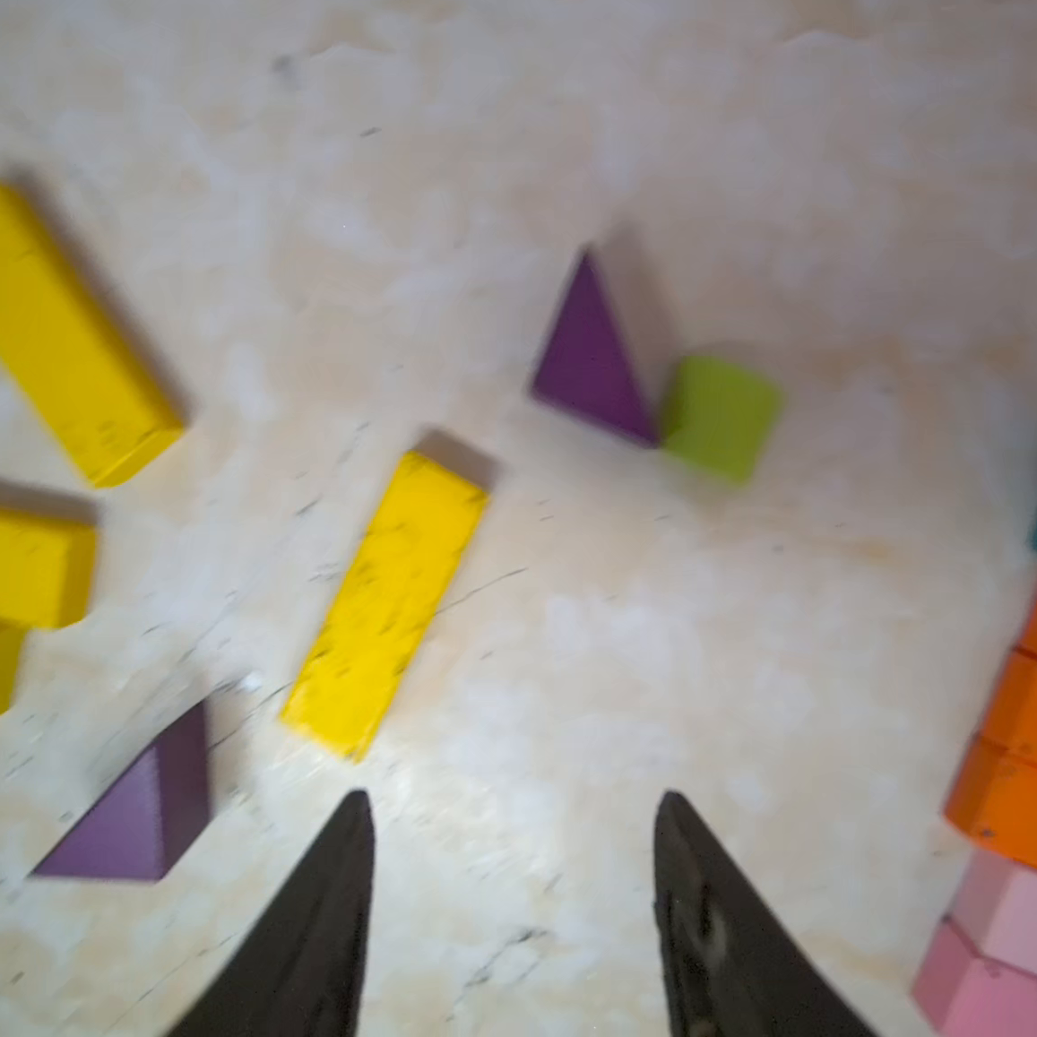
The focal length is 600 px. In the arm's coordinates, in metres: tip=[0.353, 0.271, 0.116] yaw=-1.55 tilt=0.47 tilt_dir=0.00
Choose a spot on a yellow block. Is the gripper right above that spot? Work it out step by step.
Yellow block: at (385, 603)
Spot straight below the gripper: (495, 656)
Offset right in the picture ≈ -0.035 m
Offset up in the picture ≈ 0.019 m
Picture right, in the arm's axes = (cos(yaw), sin(yaw)) = (cos(-1.55), sin(-1.55)) = (0.021, -1.000)
Picture up, in the arm's axes = (-sin(yaw), cos(yaw)) = (1.000, 0.021)
Move = offset right × picture right + offset up × picture up = -0.035 × (0.021, -1.000) + 0.019 × (1.000, 0.021) = (0.018, 0.035) m
Goal = tip + move = (0.353, 0.271) + (0.018, 0.035) = (0.371, 0.306) m
Length of the move = √(0.018² + 0.035²) = 0.039 m
Lined up (within 0.02 m)? 0.039 ≥ 0.02, so no
